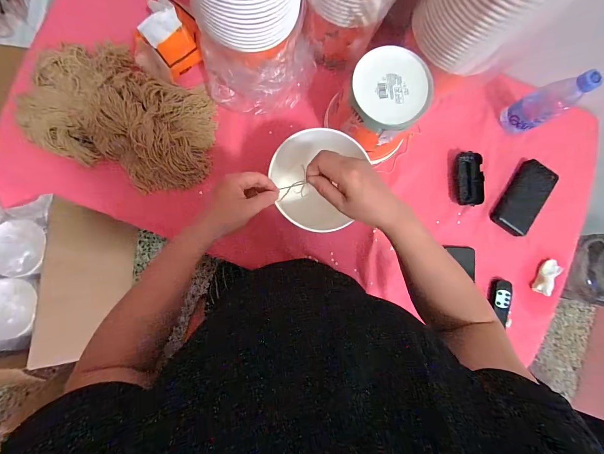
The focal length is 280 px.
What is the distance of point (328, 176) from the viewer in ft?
1.106

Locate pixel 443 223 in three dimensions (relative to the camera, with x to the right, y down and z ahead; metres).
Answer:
(0.296, -0.008, 0.591)

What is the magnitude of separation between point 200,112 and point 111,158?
0.184 metres

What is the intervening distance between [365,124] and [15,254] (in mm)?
982

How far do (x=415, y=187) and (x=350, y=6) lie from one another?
0.340 metres

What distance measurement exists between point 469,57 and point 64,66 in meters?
0.636

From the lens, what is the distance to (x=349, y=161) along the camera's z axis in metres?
0.333

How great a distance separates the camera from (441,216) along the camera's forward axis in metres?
0.589

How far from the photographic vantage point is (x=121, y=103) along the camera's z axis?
0.455 metres

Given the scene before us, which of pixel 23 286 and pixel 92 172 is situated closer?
pixel 92 172

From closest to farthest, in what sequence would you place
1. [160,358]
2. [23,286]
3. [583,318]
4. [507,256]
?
[160,358]
[507,256]
[23,286]
[583,318]

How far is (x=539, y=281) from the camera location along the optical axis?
1.964 ft

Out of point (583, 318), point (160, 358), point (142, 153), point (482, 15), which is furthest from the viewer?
point (583, 318)

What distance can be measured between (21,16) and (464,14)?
109.7 cm

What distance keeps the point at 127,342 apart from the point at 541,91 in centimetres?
78.2

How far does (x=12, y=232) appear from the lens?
762mm

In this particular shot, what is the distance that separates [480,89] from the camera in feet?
1.874

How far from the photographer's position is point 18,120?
46.3 centimetres

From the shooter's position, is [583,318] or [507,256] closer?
[507,256]

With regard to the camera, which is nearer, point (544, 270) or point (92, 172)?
point (92, 172)

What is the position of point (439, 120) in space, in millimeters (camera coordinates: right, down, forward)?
(284, -222, 580)

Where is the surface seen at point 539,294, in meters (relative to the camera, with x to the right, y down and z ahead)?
(0.491, 0.139, 0.590)

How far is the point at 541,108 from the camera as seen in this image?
551 millimetres
